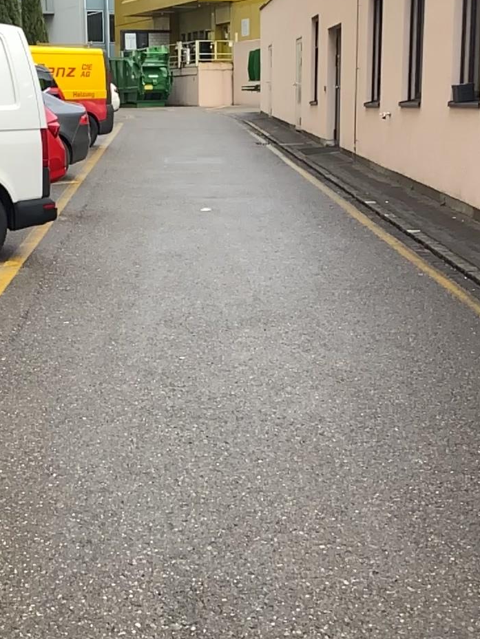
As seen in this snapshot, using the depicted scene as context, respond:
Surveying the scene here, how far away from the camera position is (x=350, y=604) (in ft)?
10.6

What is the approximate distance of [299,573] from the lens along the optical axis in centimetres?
343

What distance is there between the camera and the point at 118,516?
379cm

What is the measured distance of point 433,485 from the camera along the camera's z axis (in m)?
4.11

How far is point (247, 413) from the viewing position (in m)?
4.81

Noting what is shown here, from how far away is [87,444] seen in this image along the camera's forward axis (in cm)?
441
